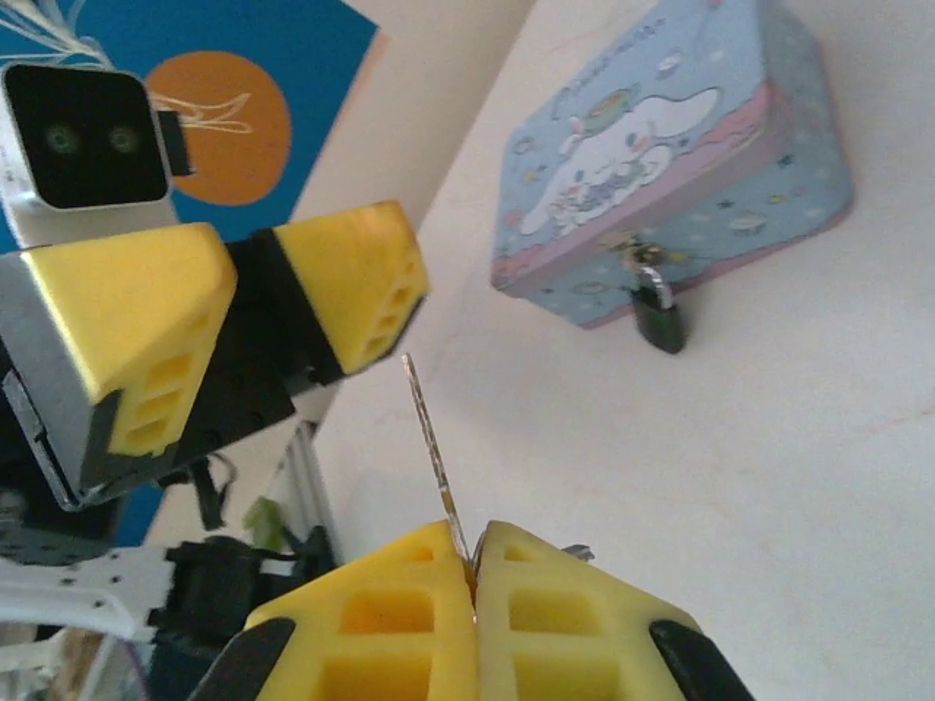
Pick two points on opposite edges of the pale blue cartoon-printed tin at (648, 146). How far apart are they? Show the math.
Real size: about 14.2 cm
Edge pixels: (608, 49), (703, 280)
Size in the image = sqrt((703 - 608)^2 + (280 - 49)^2) = 250 px
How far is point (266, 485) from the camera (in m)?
0.823
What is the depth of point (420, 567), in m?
0.076
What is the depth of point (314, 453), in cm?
71.3
